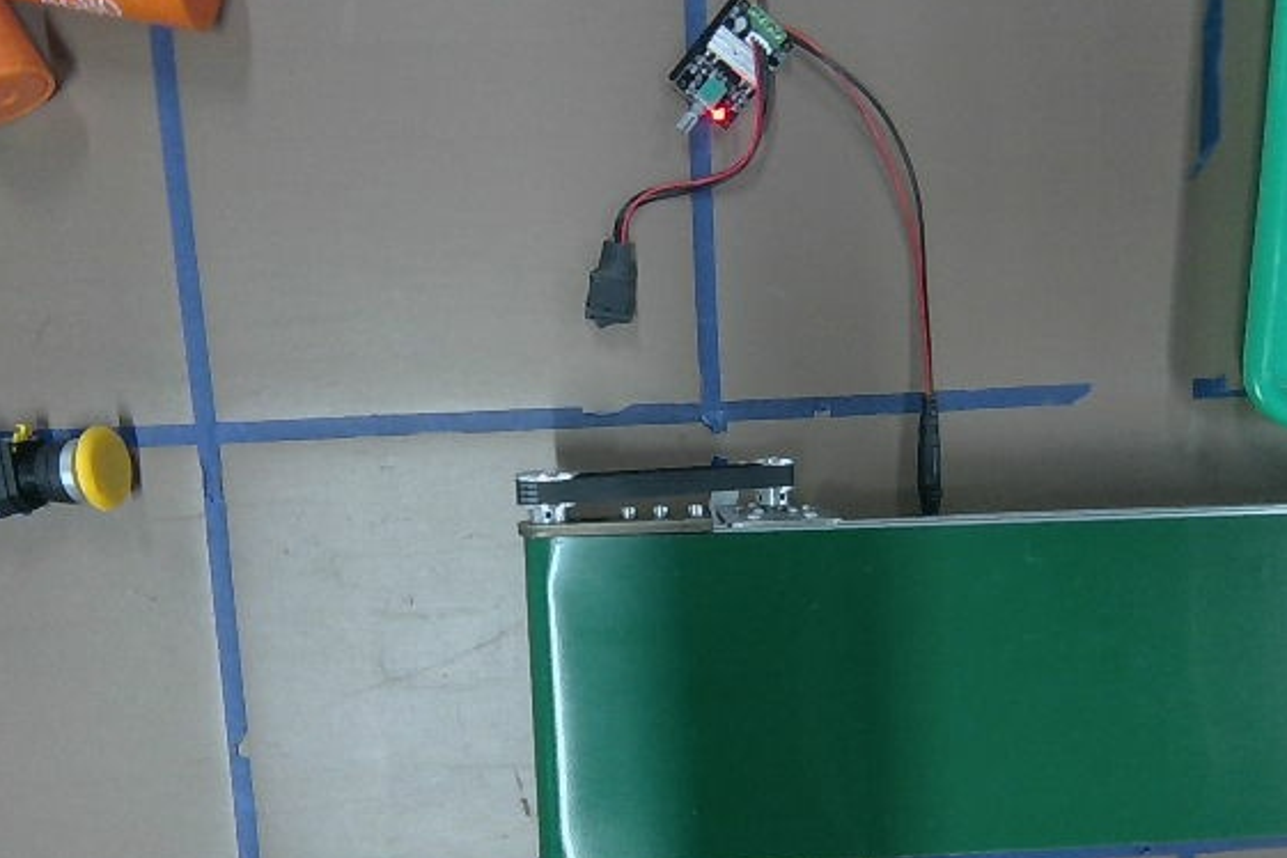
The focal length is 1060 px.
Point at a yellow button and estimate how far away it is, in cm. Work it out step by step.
Pixel: (102, 462)
Opposite edges: (103, 427), (103, 510)
Apparent size = 510 - 427 = 83 px
Actual size ≈ 3.7 cm
Depth = focal length * actual size / apparent size = 1060 * 3.7 / 83 = 47.3 cm
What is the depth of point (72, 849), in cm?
52.6
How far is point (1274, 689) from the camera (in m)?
0.470
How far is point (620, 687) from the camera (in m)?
0.449
